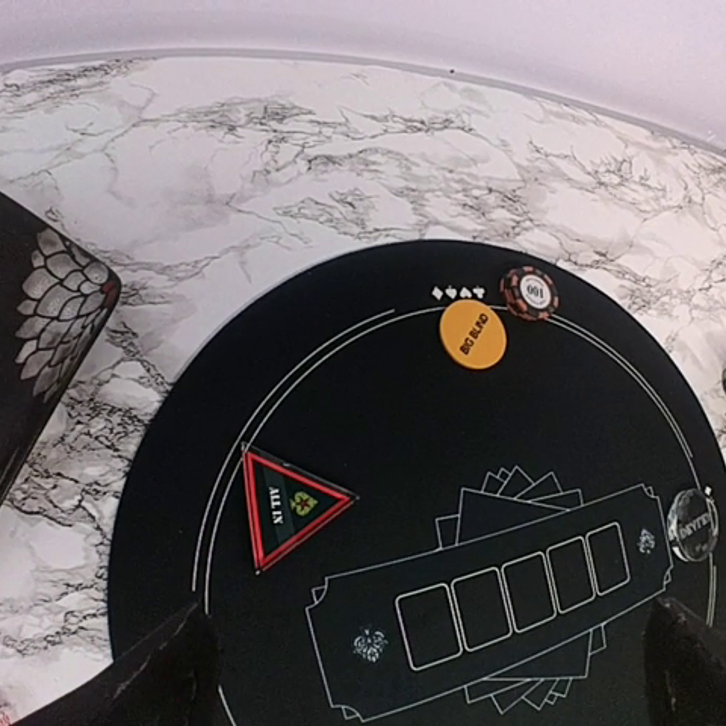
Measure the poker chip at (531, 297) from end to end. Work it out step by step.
Physical span: about 4.0 cm
Endpoints: (520, 268), (540, 320)
Apparent span = sqrt((540 - 520)^2 + (320 - 268)^2) = 56 px
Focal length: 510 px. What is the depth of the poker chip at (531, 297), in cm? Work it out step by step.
Depth = focal length * physical span / apparent span = 510 * 4.0 / 56 = 36.4 cm
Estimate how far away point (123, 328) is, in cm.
25.1
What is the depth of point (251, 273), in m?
0.292
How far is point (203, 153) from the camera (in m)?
0.302
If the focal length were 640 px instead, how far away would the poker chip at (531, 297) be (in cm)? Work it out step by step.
Depth = focal length * physical span / apparent span = 640 * 4.0 / 56 = 45.7 cm
